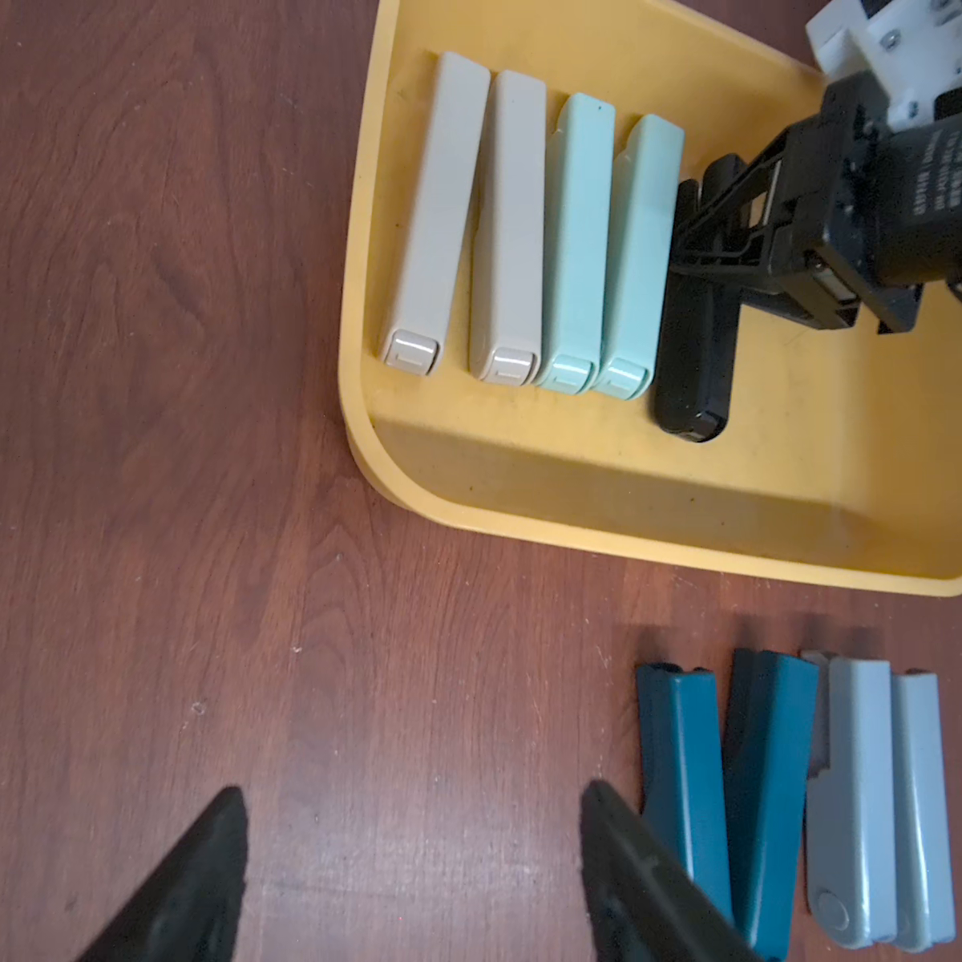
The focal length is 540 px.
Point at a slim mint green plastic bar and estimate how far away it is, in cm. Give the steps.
Position in the image: (648, 165)
Endpoints: (616, 397), (654, 115)
Apparent size = √((654 - 616)² + (397 - 115)²) = 285 px
Real size ≈ 14.6 cm
Distance from the camera = focal length × real size / apparent size = 540 × 14.6 / 285 = 27.7 cm
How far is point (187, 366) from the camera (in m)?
0.240
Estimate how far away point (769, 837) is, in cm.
26.2
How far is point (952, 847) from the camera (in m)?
0.336
